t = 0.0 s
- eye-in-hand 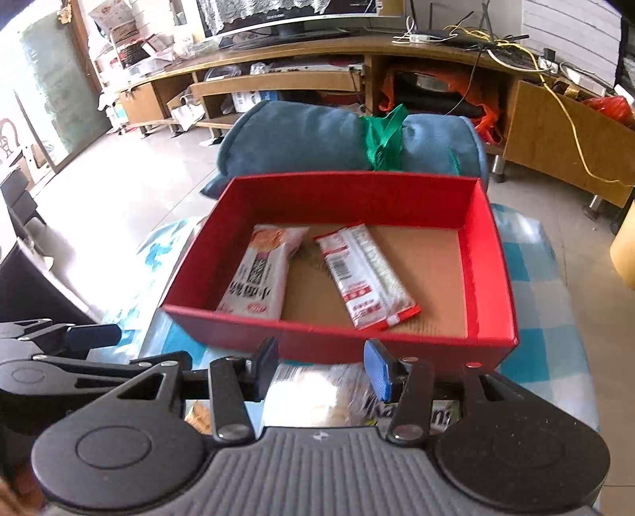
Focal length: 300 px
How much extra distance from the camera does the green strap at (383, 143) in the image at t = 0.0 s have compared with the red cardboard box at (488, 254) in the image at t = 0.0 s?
4.2 inches
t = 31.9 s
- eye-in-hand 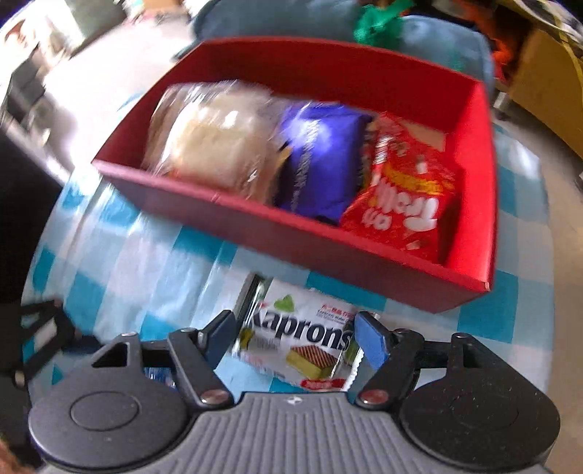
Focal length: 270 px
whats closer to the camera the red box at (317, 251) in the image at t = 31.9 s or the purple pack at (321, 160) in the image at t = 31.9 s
The red box
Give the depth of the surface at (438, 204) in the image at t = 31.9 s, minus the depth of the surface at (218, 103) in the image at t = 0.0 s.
-34.7 inches
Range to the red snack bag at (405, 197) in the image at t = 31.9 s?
6.3 inches
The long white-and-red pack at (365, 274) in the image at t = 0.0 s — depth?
11.4 inches
